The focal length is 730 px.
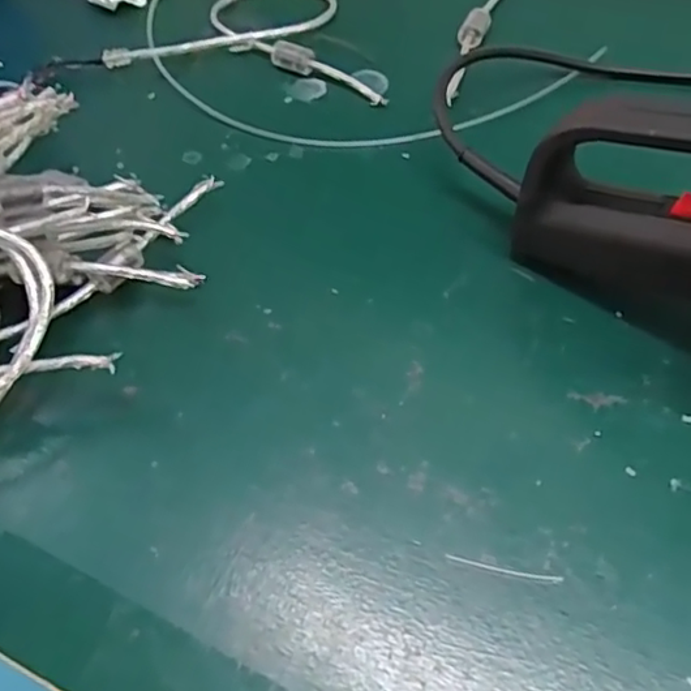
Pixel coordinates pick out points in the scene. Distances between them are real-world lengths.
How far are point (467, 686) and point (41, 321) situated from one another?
226 mm

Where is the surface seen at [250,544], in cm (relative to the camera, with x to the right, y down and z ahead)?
(-3.8, 8.1, 29.6)

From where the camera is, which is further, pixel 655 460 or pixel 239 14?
pixel 239 14

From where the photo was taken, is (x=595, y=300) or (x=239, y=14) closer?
(x=595, y=300)

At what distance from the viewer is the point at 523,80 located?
0.447 metres

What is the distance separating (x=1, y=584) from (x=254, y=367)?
0.138 metres

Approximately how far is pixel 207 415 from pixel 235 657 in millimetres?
106

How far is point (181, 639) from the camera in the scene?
28.0cm

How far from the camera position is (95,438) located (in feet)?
1.095

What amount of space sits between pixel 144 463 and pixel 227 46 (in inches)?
11.42

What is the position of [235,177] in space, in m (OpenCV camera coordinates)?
(-0.063, -0.096, 0.417)

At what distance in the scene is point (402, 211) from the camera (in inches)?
15.57

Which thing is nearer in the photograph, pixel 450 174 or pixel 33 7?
pixel 450 174

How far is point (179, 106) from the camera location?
453 mm

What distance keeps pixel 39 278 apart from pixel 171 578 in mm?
139

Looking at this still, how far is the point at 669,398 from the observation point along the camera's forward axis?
32.5cm

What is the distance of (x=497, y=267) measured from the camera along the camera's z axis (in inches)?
14.55

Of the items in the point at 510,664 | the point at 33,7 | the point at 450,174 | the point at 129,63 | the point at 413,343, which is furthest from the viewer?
the point at 33,7

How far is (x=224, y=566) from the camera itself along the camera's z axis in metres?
0.292

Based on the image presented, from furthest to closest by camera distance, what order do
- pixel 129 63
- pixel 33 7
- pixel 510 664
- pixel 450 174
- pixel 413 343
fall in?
pixel 33 7 → pixel 129 63 → pixel 450 174 → pixel 413 343 → pixel 510 664

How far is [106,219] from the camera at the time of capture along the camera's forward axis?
348 millimetres

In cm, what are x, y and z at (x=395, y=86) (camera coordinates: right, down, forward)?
(3.2, -16.3, 45.4)

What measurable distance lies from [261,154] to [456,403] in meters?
0.196
